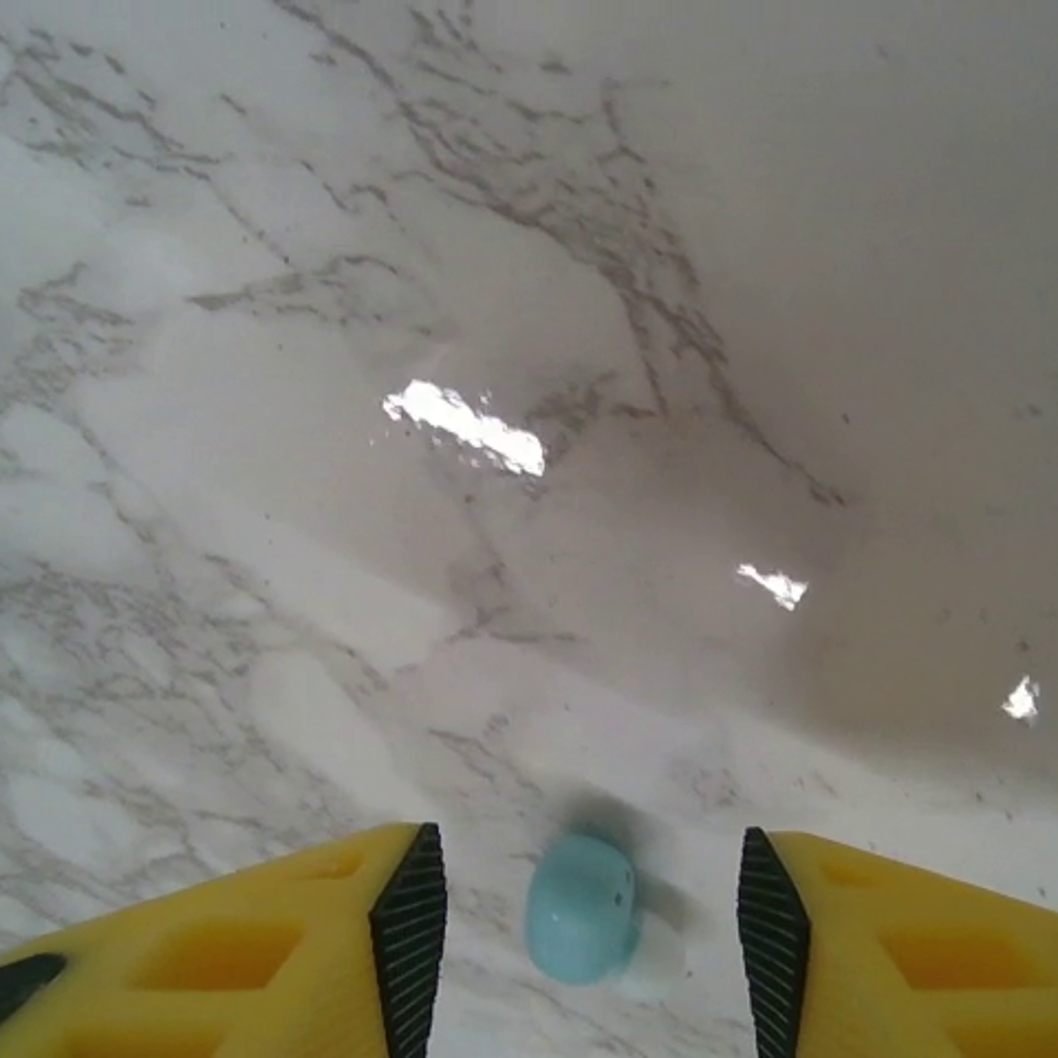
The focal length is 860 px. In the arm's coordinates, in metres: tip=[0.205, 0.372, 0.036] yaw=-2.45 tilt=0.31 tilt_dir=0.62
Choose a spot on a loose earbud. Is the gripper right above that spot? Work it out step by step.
Loose earbud: at (583, 904)
Going straight down, the gripper lands at: (648, 739)
Gap right in the picture ≈ -0.005 m
Gap up in the picture ≈ -0.020 m
Picture right, in the arm's axes = (cos(yaw), sin(yaw)) = (cos(-2.45), sin(-2.45)) = (-0.770, -0.638)
Picture up, in the arm's axes = (-sin(yaw), cos(yaw)) = (0.638, -0.770)
Move = gap right × picture right + gap up × picture up = -0.005 × (-0.770, -0.638) + (-0.020) × (0.638, -0.770) = (-0.009, 0.019) m
New position = tip + move = (0.205, 0.372) + (-0.009, 0.019) = (0.196, 0.391) m
Length of the move = √((-0.009)² + 0.019²) = 0.021 m
Lined up (within 0.02 m)? 0.021 ≥ 0.02, so no
